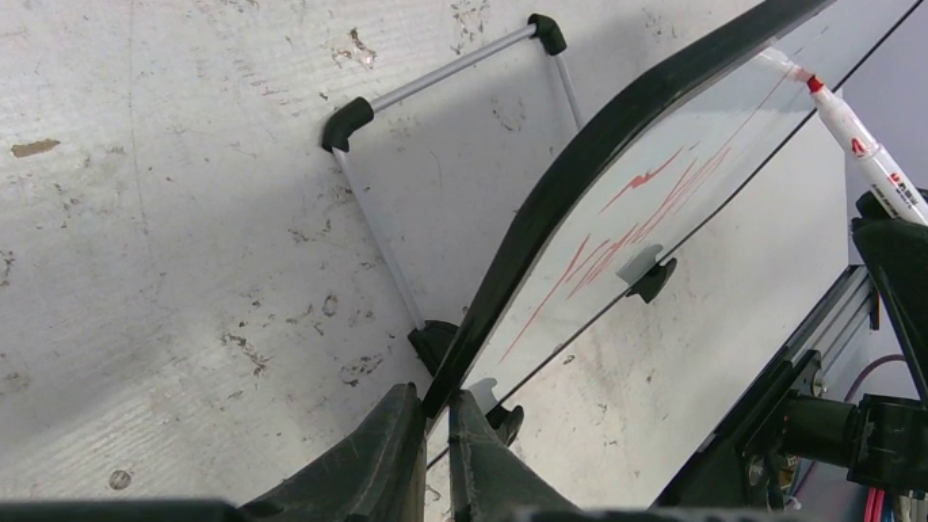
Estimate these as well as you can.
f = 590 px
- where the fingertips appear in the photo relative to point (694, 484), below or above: Above
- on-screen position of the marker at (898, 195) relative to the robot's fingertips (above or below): Above
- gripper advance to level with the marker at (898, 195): 8.0 cm
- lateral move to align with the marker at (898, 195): Right 15.4 cm
